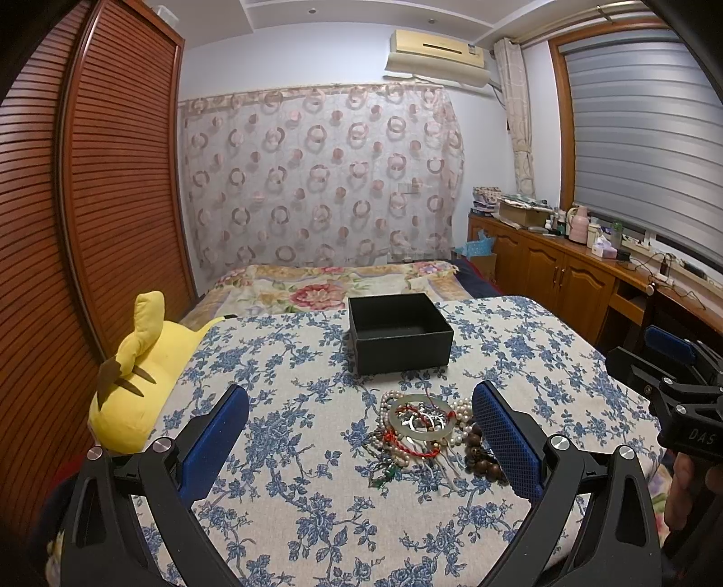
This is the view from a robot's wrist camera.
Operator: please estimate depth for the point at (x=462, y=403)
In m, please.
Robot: That's 0.300 metres.
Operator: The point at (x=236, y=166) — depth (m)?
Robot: Estimated at 1.821 metres.
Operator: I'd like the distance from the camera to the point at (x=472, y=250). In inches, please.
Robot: It's roughly 76.9 inches from the lens.
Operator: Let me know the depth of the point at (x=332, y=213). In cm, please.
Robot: It's 211.9 centimetres away.
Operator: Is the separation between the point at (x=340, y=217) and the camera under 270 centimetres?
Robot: yes
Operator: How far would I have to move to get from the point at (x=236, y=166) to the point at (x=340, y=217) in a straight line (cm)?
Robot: Approximately 94.9 centimetres.
